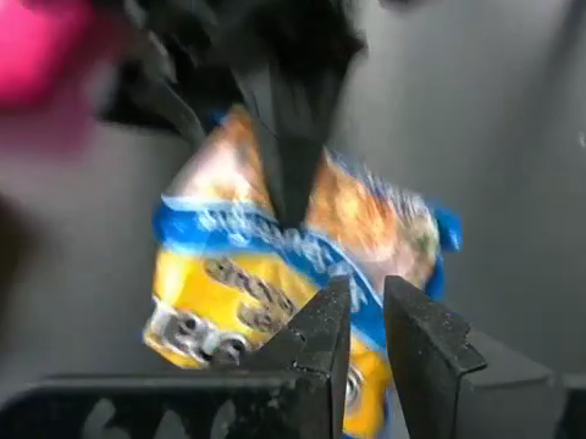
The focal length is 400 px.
What depth does the camera see the spot at pixel column 521, row 323 at? Answer in cm. Leave out the unit.
18.8
What depth does the camera see the spot at pixel column 93, row 92 at? Answer in cm. Leave out the unit.
32.3
What depth does the camera see the spot at pixel column 299, row 189 at? Answer in cm. Leave out the unit.
14.2
What depth does the camera see the spot at pixel column 369, row 187 at? Answer in cm. Leave out the unit.
15.1
